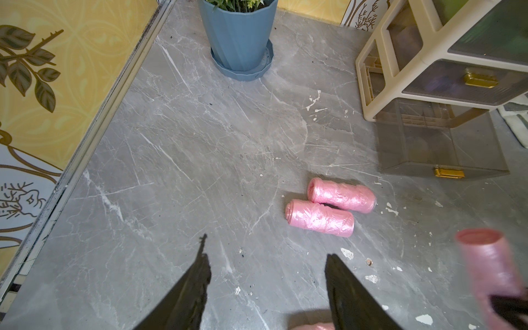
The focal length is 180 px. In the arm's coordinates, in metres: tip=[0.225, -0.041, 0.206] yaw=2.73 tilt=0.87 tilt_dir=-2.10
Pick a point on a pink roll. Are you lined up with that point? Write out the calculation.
Pink roll: pixel (310, 216)
Where the gripper would land if lowered straight down: (247, 249)
Offset right in the image: about 0.090 m
Offset up in the image: about 0.043 m
Image right, in the arm's axes = (cos(yaw), sin(yaw)) = (cos(2.73), sin(2.73)) = (-0.916, 0.400)
Image up, in the arm's axes = (-sin(yaw), cos(yaw)) = (-0.400, -0.916)
Move = offset right * image right + offset up * image up = 0.090 * (-0.916, 0.400) + 0.043 * (-0.400, -0.916) = (-0.100, -0.003) m
New position = tip + move = (0.225, -0.041) + (-0.100, -0.003) = (0.125, -0.044) m
Length of the move = sqrt((-0.100)^2 + (-0.003)^2) = 0.100 m
Lined up (within 0.02 m)? 0.100 >= 0.02, so no
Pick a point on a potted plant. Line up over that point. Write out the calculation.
Potted plant: pixel (237, 21)
Where the gripper would land if lowered straight down: (247, 249)
Offset right in the image: about -0.031 m
Offset up in the image: about 0.294 m
Image right, in the arm's axes = (cos(yaw), sin(yaw)) = (cos(2.73), sin(2.73)) = (-0.916, 0.400)
Image up, in the arm's axes = (-sin(yaw), cos(yaw)) = (-0.400, -0.916)
Move = offset right * image right + offset up * image up = -0.031 * (-0.916, 0.400) + 0.294 * (-0.400, -0.916) = (-0.089, -0.282) m
New position = tip + move = (0.225, -0.041) + (-0.089, -0.282) = (0.136, -0.323) m
Length of the move = sqrt((-0.089)^2 + (-0.282)^2) = 0.296 m
Lined up already (within 0.02 m)? 0.296 >= 0.02, so no
